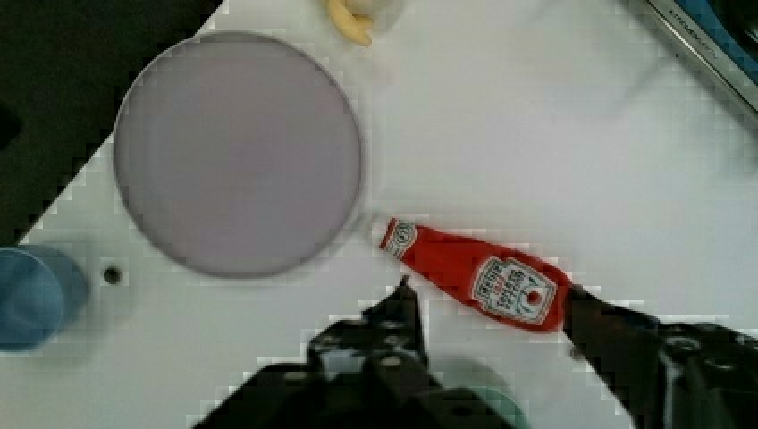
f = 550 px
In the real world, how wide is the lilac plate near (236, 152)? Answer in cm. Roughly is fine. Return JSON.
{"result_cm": 23}

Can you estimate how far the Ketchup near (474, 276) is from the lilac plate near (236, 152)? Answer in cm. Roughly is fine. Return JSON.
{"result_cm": 26}

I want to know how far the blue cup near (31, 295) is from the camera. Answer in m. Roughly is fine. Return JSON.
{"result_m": 0.54}

